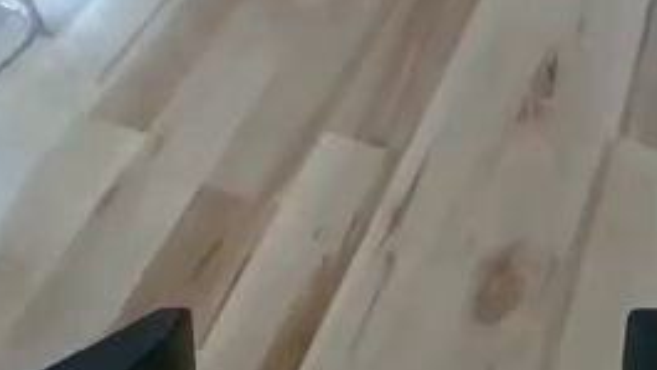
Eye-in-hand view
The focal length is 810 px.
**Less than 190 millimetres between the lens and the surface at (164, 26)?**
no

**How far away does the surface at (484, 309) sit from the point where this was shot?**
341 millimetres

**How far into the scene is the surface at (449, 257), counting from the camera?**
358 millimetres

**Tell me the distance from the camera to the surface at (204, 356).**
343 millimetres

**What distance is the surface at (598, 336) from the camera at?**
327 millimetres

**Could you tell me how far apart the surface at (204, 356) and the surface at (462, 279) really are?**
116 millimetres

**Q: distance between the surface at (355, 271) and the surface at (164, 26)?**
205 millimetres

